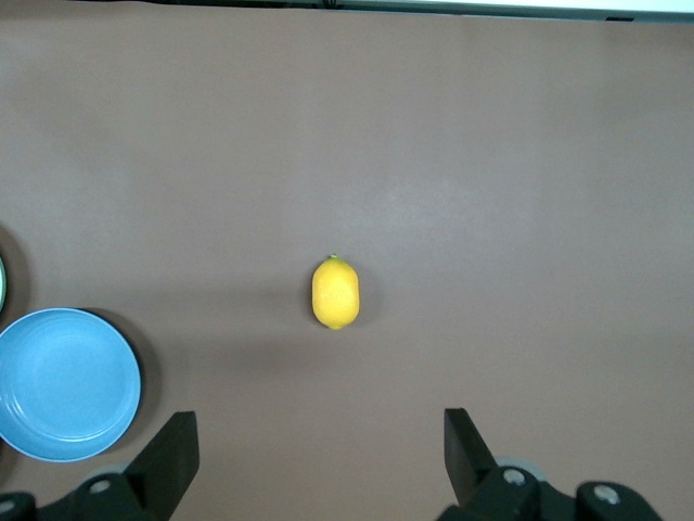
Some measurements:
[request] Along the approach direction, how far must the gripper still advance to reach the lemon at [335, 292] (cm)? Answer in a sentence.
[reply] Projected onto the approach axis, the distance from the fingertips to the lemon at [335, 292] comes to 33.9 centimeters.
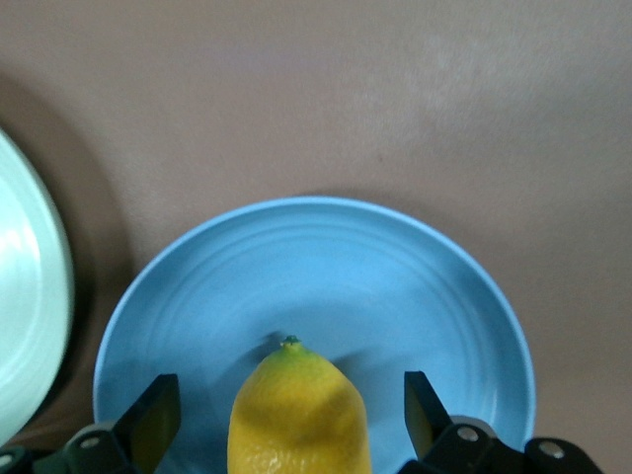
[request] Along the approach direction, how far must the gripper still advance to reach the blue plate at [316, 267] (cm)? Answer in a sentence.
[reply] Projected onto the approach axis, the distance from the fingertips to the blue plate at [316, 267] comes to 1.6 centimeters.
